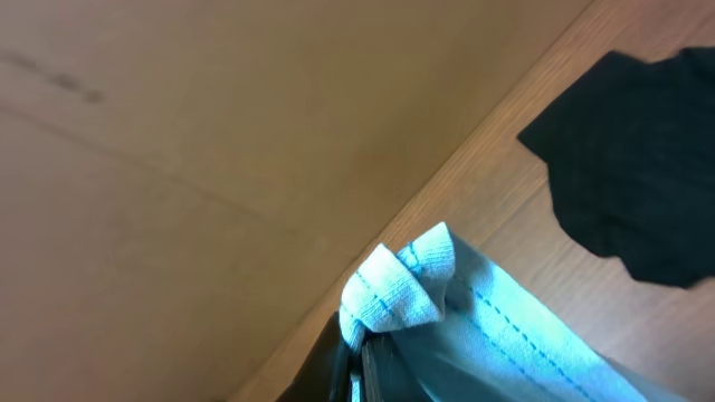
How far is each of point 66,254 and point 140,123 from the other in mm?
189

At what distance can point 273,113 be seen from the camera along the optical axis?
0.47m

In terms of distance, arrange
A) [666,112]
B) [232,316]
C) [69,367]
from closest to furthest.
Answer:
1. [666,112]
2. [69,367]
3. [232,316]

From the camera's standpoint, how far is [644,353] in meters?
0.42

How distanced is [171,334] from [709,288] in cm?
73.4

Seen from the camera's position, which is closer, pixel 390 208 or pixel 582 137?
pixel 582 137

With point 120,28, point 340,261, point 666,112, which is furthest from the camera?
point 340,261

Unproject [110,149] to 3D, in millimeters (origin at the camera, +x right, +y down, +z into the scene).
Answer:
(-264, -55, 388)

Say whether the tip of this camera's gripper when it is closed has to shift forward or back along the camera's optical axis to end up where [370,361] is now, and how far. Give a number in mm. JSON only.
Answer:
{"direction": "back", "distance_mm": 29}

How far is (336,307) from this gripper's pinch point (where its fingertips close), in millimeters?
654

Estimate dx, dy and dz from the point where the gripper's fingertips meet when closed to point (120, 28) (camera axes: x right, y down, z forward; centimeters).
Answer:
(-21.8, -19.4, 23.9)

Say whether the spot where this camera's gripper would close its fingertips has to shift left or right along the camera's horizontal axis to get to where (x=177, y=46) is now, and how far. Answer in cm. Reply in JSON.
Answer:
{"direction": "left", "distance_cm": 18.0}

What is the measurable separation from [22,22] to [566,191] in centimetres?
64.3

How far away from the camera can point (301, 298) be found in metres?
0.72

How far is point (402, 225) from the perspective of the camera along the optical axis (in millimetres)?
696

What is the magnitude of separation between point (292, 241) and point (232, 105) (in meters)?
0.27

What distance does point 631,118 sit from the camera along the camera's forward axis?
50.5 centimetres

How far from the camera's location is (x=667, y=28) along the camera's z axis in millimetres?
528

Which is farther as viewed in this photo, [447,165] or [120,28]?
[447,165]

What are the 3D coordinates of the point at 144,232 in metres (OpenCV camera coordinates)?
(-0.271, 0.043, 0.466)

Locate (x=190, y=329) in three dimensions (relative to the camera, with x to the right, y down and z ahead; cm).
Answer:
(-27.8, 22.1, 61.1)

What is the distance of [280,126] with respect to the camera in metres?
0.48

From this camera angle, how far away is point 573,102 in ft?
1.86

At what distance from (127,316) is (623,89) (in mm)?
801

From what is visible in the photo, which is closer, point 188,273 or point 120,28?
point 120,28

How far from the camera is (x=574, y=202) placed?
514 millimetres

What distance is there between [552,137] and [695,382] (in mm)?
349
